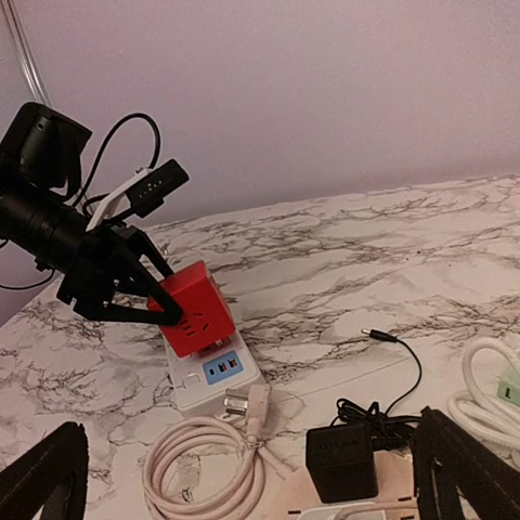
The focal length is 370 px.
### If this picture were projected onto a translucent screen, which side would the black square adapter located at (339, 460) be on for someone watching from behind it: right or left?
left

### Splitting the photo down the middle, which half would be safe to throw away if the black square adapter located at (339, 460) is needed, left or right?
left

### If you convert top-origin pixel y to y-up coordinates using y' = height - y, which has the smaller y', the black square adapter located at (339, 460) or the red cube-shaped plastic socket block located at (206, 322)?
the black square adapter

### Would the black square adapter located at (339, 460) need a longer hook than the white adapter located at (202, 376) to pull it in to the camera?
no

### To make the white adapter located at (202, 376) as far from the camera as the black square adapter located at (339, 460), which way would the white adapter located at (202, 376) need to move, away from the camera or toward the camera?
toward the camera

